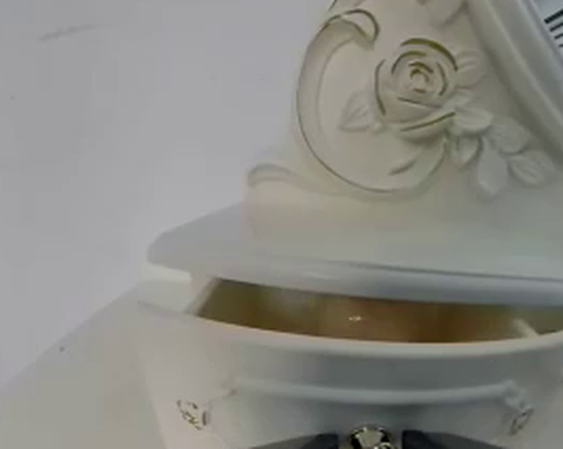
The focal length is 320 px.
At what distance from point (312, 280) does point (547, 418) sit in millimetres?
166

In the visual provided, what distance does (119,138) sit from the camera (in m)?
0.282

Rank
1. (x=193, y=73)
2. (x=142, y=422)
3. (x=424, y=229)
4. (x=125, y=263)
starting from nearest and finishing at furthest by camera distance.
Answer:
(x=142, y=422) → (x=424, y=229) → (x=193, y=73) → (x=125, y=263)

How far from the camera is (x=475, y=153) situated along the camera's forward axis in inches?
8.44

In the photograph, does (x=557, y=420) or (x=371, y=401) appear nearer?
(x=371, y=401)

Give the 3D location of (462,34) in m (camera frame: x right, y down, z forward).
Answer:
(0.122, -0.147, 0.201)

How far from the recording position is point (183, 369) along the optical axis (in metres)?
0.107

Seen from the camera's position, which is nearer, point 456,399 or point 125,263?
point 456,399

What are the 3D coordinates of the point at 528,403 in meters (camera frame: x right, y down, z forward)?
(0.094, 0.068, 0.086)

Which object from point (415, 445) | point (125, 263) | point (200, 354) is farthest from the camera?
point (125, 263)

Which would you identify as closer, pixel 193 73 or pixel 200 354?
pixel 200 354

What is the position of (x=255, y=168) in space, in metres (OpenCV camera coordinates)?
(-0.020, -0.042, 0.246)

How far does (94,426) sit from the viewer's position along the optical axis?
143 mm

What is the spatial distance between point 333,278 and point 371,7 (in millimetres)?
209

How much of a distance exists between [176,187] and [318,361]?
21.9 centimetres

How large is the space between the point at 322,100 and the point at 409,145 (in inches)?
2.73

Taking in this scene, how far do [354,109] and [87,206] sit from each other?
25.4 cm

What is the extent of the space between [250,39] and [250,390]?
0.782 ft

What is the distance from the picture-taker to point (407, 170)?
0.223 metres

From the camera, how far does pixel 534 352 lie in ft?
0.275

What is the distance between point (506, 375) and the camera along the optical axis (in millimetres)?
85

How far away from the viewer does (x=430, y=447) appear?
0.229ft

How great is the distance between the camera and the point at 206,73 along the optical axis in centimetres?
25.1
